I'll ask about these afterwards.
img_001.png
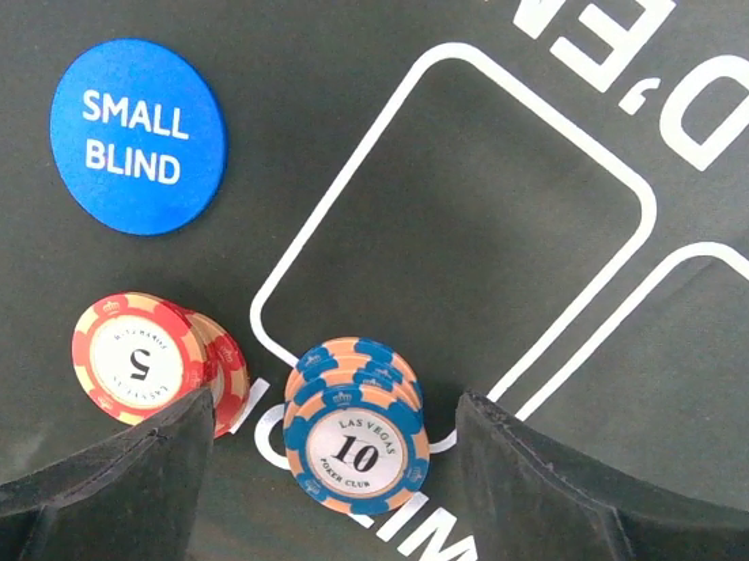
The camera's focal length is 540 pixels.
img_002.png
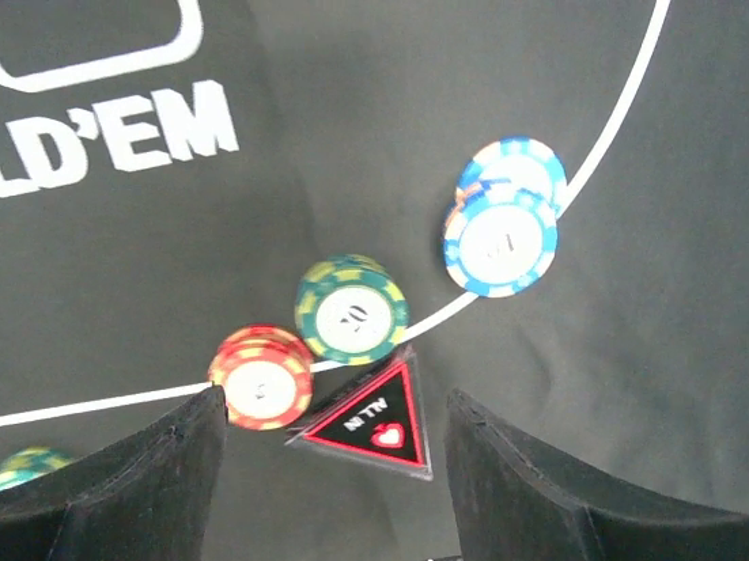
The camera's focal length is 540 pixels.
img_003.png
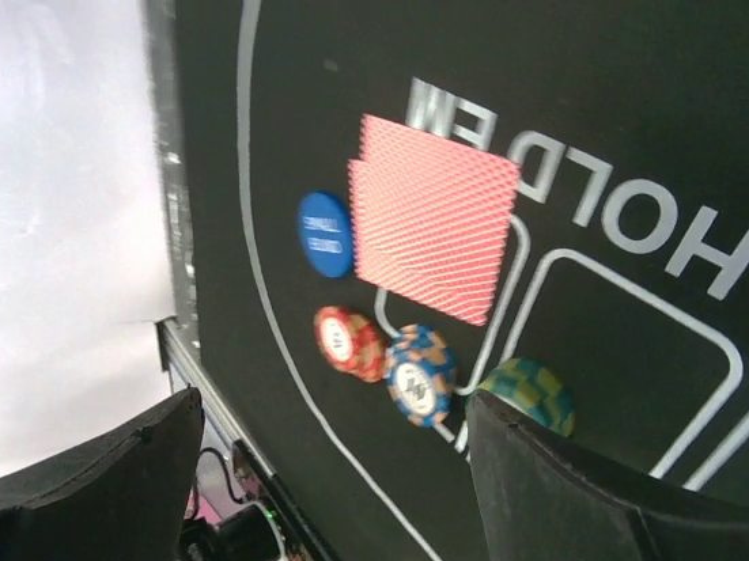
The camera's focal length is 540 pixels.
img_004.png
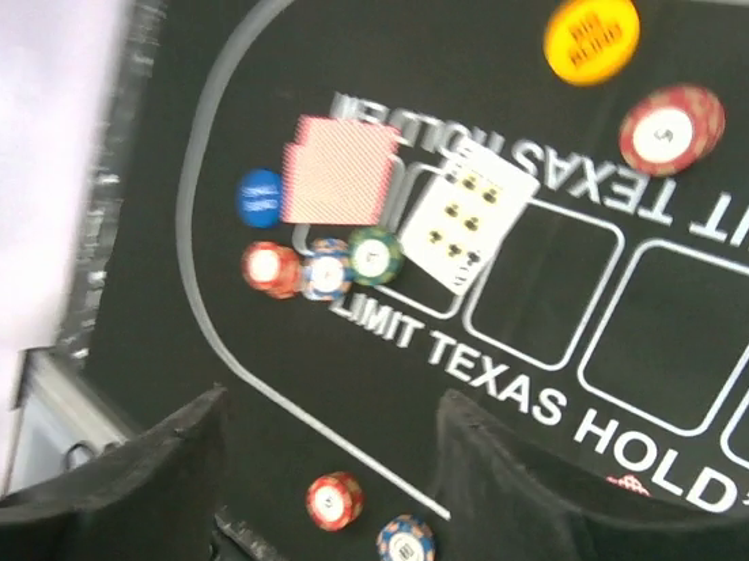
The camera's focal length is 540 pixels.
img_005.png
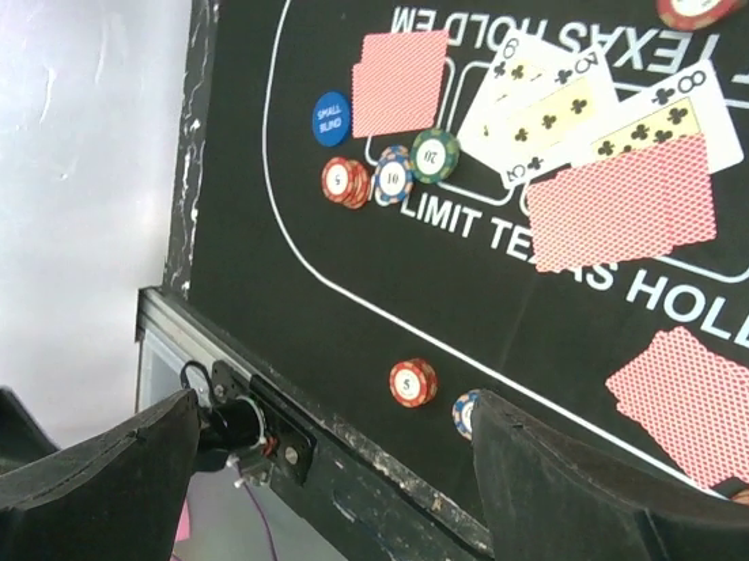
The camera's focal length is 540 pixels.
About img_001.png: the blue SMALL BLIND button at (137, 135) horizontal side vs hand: left
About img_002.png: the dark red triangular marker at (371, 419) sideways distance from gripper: right by 1.6 cm
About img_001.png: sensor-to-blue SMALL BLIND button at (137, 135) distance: 13.8 cm
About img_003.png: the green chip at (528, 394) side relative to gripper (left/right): right
